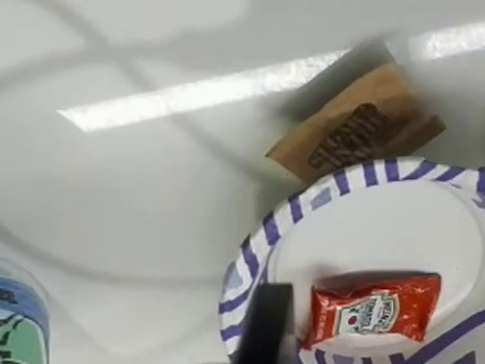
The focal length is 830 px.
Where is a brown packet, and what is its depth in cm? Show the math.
Location: (373, 123)
Opposite edges: (300, 180), (414, 94)
Size in the image = sqrt((414 - 300)**2 + (180 - 94)**2) = 143 px
True size ~ 5.9 cm
Distance = focal length * true size / size in the image = 830 * 5.9 / 143 = 34.2 cm
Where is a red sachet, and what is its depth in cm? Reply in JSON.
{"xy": [383, 306], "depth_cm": 40.4}
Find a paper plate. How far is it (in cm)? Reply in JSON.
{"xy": [458, 227], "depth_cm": 39.2}
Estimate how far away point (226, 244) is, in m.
0.37
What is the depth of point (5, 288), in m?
0.34
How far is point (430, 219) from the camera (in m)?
0.39
